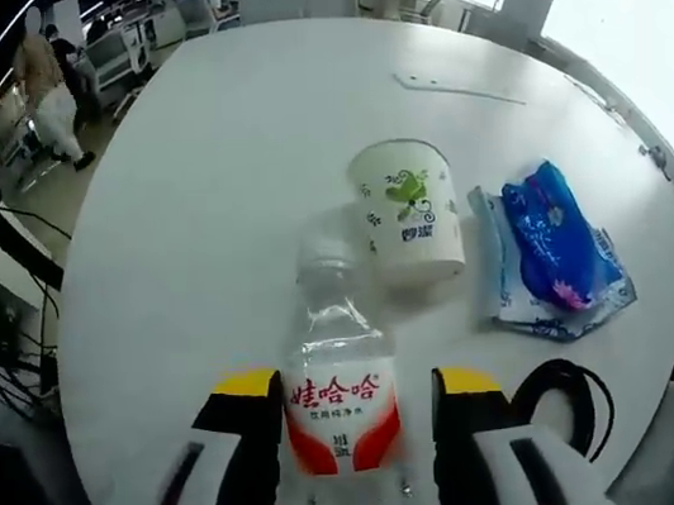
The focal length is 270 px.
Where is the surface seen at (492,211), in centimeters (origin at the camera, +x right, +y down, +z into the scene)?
(12.1, -3.2, 18.3)

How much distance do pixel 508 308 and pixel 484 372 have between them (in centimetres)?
4.8

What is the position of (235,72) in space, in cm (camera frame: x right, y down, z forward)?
(-18.1, -30.6, 35.9)

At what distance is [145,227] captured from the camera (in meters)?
0.198

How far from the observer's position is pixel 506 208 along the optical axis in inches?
7.33

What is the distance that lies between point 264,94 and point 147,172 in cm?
18.4

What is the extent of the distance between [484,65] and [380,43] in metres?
0.276

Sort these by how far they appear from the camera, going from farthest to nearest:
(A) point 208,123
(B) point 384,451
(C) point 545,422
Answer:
(A) point 208,123
(C) point 545,422
(B) point 384,451

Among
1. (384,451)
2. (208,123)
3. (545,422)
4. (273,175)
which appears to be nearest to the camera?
(384,451)

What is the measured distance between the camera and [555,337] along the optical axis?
15.4 cm

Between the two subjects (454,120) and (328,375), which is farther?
(454,120)

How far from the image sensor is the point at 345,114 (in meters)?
0.283

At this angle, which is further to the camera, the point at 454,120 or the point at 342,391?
the point at 454,120

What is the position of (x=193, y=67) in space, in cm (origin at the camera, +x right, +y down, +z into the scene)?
(-30.8, -38.1, 39.7)

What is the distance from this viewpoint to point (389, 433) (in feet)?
0.270

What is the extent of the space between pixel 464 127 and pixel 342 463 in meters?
0.362

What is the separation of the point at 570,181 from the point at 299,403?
420 millimetres

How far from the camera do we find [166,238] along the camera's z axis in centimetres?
19.3

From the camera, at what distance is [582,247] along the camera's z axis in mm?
151

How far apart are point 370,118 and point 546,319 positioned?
0.273 meters

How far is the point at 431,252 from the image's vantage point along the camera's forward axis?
12.8cm

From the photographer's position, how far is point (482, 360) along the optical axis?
0.153m

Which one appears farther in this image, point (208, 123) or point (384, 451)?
point (208, 123)
